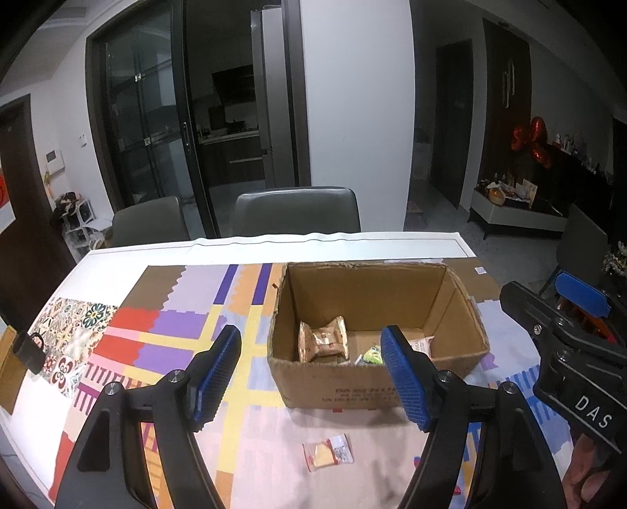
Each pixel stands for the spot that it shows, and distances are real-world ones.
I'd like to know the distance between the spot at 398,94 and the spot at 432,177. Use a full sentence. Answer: The spot at 398,94 and the spot at 432,177 sit about 2.47 meters from each other.
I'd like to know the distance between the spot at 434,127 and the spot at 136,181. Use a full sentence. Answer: The spot at 434,127 and the spot at 136,181 sit about 3.56 meters from each other.
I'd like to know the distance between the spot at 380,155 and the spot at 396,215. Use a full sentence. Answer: The spot at 380,155 and the spot at 396,215 sit about 0.41 meters from each other.
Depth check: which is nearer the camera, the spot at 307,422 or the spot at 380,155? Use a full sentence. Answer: From the camera's viewpoint, the closer of the spot at 307,422 and the spot at 380,155 is the spot at 307,422.
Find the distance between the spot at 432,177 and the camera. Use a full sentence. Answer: In this image, the depth of the spot at 432,177 is roughly 3.03 meters.
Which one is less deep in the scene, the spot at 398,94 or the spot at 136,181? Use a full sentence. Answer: Checking the spot at 398,94 against the spot at 136,181, the one with less depth is the spot at 398,94.
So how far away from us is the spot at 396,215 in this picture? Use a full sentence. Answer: The spot at 396,215 has a depth from the camera of 1.45 meters.
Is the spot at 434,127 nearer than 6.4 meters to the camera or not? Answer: Yes.
